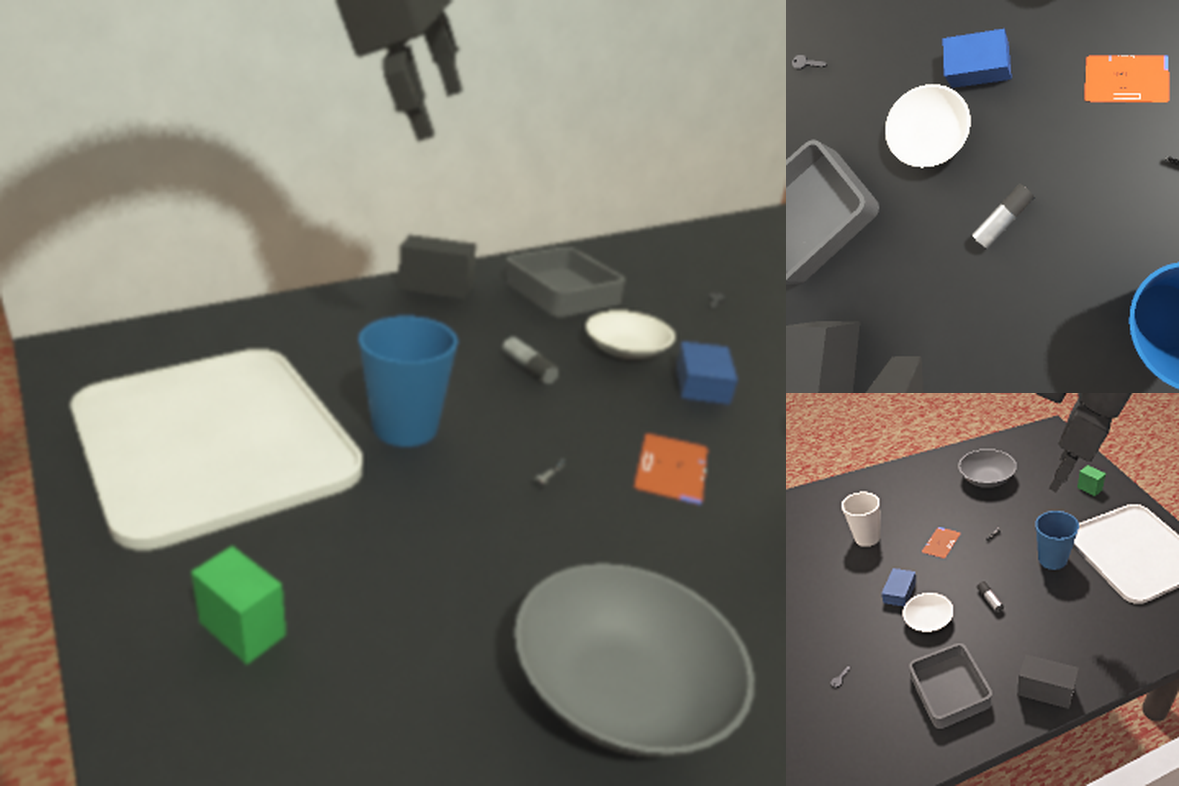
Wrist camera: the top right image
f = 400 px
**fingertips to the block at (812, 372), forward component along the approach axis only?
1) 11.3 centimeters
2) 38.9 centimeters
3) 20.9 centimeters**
3)

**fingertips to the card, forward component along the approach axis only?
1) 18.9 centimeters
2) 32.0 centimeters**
2)

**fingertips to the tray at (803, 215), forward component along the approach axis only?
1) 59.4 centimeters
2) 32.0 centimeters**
2)

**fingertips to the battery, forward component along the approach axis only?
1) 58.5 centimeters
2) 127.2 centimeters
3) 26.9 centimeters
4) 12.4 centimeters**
3)

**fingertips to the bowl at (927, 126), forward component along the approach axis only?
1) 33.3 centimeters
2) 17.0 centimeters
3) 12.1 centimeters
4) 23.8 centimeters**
1)

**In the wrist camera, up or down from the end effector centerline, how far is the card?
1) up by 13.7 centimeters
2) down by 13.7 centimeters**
1)

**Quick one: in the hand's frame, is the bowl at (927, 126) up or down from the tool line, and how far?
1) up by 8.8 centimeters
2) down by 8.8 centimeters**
1)

